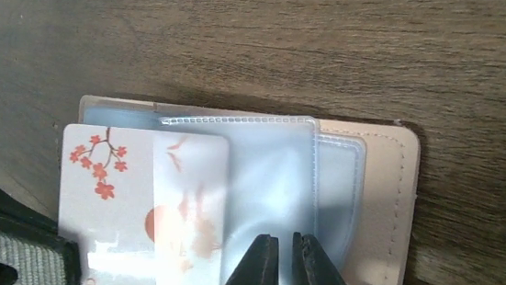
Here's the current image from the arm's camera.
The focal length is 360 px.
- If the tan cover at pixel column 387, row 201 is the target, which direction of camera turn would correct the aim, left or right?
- right
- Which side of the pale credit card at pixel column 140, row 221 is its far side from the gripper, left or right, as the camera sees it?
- left
